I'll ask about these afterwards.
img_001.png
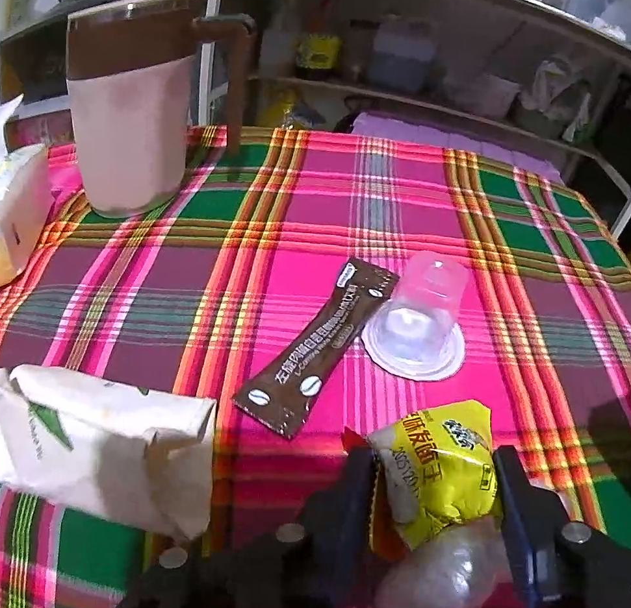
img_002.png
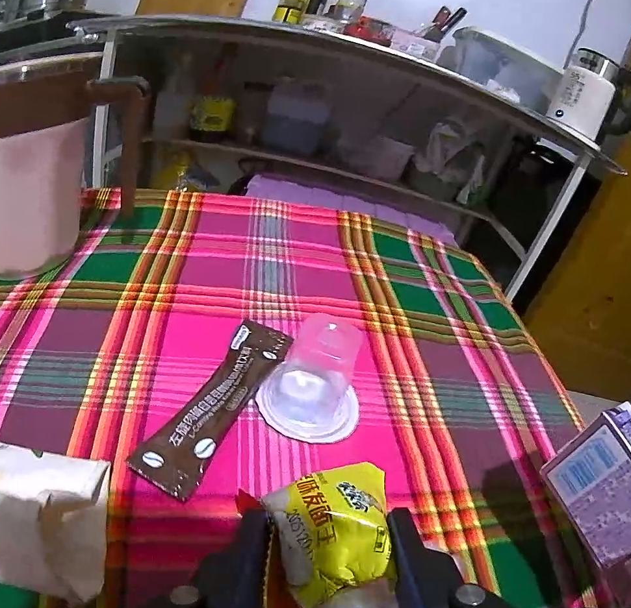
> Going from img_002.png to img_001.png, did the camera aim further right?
no
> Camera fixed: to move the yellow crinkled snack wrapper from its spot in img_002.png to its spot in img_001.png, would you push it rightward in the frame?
yes
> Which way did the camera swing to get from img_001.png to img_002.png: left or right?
right
